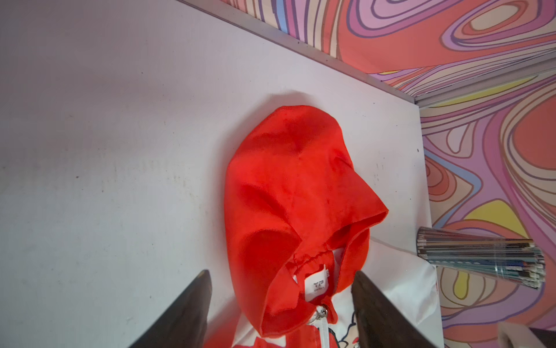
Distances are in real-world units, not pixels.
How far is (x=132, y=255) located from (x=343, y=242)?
24.7 cm

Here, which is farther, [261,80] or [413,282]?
[413,282]

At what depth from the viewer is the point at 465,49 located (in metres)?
0.39

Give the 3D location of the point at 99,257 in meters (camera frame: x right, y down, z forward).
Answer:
(-0.125, 0.057, 0.136)

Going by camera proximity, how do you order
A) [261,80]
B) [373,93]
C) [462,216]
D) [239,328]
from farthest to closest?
[462,216], [373,93], [261,80], [239,328]

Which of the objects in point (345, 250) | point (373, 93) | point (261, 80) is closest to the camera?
point (261, 80)

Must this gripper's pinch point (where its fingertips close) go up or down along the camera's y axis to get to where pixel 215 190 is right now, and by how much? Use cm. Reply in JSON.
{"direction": "up", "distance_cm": 3.3}

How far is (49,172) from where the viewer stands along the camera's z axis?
0.12 m

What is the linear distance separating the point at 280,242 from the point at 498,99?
0.70m

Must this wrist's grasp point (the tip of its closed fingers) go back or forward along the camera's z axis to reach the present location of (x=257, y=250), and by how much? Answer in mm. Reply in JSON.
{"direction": "forward", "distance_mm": 75}

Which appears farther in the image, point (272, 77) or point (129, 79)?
point (272, 77)

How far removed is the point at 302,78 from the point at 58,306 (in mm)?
312

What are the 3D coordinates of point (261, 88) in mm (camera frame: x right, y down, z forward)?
(-20, -93, 234)

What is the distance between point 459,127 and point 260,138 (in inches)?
25.71

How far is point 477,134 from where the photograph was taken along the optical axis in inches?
20.93

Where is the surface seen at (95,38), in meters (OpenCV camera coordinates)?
(-0.136, -0.093, 0.144)

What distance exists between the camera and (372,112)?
0.40 metres

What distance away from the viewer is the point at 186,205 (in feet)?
0.57

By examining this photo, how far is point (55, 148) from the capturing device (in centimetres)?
12.7

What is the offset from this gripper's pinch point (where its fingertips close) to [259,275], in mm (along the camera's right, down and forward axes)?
(-15, 29, 62)

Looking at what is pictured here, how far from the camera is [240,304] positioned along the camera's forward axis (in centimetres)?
16.6

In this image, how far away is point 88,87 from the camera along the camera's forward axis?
0.458 feet

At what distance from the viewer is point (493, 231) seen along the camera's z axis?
1.681ft

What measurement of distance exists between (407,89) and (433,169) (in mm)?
249

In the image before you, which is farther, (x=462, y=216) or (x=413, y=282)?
(x=462, y=216)

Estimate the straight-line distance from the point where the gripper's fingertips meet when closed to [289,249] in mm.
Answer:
83

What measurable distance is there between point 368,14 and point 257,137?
0.830 feet
